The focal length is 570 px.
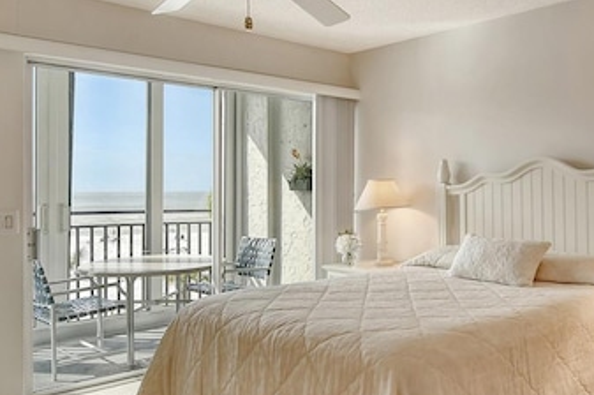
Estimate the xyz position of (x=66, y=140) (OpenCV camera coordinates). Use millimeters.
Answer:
(-1893, -476, 5195)

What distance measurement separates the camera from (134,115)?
4916 mm

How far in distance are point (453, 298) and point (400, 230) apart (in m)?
2.04

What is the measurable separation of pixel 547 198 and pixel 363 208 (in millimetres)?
1439

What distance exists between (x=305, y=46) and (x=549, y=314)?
10.9 ft

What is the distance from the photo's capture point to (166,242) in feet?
17.3

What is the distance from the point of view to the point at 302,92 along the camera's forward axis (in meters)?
4.81

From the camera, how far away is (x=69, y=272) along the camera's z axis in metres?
5.34

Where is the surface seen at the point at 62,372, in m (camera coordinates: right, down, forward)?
(-1.64, 1.26, 4.42)

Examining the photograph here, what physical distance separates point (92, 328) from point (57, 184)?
1295 millimetres

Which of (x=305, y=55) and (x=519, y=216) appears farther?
(x=305, y=55)

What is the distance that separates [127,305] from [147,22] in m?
2.03

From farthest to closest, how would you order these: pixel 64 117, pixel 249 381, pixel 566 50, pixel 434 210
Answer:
1. pixel 64 117
2. pixel 434 210
3. pixel 566 50
4. pixel 249 381

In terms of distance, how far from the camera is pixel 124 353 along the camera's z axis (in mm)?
4864

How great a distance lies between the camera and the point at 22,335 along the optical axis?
12.1 ft

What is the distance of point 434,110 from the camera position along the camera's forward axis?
4.42 metres

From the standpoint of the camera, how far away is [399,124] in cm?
474

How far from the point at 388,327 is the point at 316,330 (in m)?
0.27

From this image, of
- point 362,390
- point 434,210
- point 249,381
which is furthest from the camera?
point 434,210

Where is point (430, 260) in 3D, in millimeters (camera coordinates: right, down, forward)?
(907, 423, 3782)

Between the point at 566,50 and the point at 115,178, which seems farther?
the point at 115,178

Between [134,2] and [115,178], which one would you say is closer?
[134,2]

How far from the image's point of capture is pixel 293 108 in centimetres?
511
